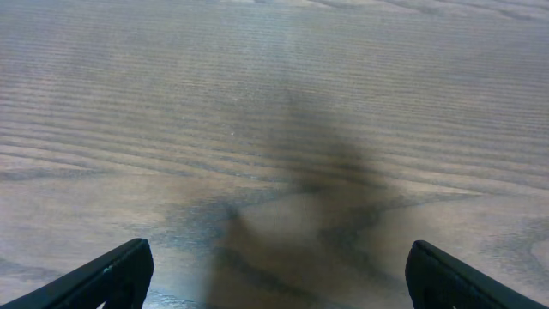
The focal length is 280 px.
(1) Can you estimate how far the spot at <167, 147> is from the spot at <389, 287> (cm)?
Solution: 17.0cm
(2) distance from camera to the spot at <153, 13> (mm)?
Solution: Maybe 255mm.
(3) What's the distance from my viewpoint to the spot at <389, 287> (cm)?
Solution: About 16.2cm from the camera.
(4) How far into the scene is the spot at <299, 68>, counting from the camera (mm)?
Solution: Its depth is about 231mm.
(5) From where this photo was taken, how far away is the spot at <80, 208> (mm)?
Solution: Approximately 178mm.
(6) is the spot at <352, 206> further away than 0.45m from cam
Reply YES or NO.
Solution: NO
